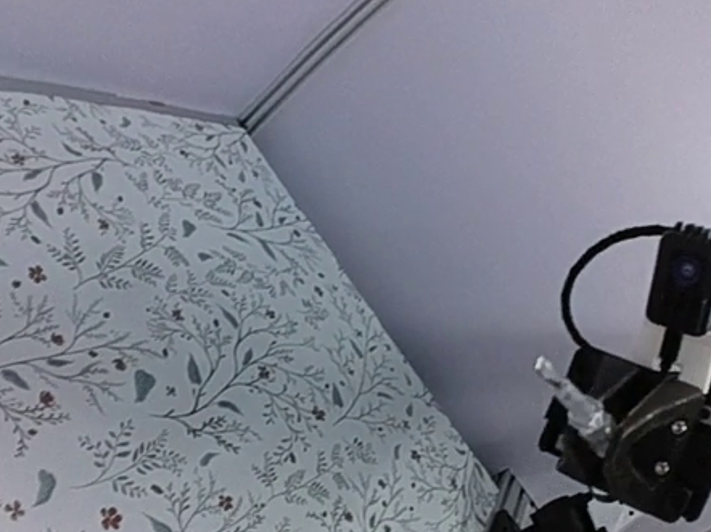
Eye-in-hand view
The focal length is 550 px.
I want to know how far the point at 558,352 is from the camera.
a: 94.4 in
b: 53.1 in
c: 29.9 in
d: 16.8 in
c
I want to know how far the point at 587,90 is from the camera.
a: 28.2 in
b: 49.7 in
a
I want to know how far the point at 253,399 is from the camera.
a: 19.7 in
b: 33.5 in
a
I want to know how far the point at 237,153 is from the camera.
a: 31.7 in
b: 19.4 in
c: 52.0 in
a
I want to know how far the point at 172,262 is from the camera.
a: 11.1 in
b: 5.9 in
c: 21.1 in
d: 3.1 in
c
I want to know how far the point at 441,513 is from the camera.
a: 5.7 in
b: 11.6 in
c: 49.1 in
d: 23.9 in
d
Checking: how far is the point at 657,468 from the point at 441,513?
a: 5.7 in
b: 9.9 in
c: 17.4 in
c
Camera distance of the point at 657,468?
a: 34.6 in
b: 8.5 in
c: 13.6 in
d: 21.7 in
b
